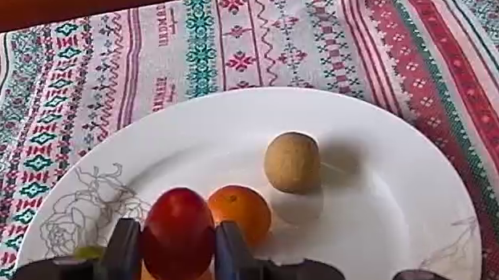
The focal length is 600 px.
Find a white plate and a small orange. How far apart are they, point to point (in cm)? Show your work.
White plate: at (390, 207), depth ≈ 25.3 cm
Small orange: at (233, 204), depth ≈ 24.9 cm
Gap in the image plane ≈ 7.2 cm
Depth gap = 25.3 - 24.9 = 0.4 cm
Distance = √(gap in the image plane² + depth gap²) = √(7.2² + 0.4²) = 7.2 cm
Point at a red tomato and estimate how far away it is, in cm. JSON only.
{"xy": [176, 243], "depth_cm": 13.5}
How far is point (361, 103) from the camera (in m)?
0.298
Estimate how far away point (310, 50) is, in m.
0.363
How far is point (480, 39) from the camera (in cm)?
32.5
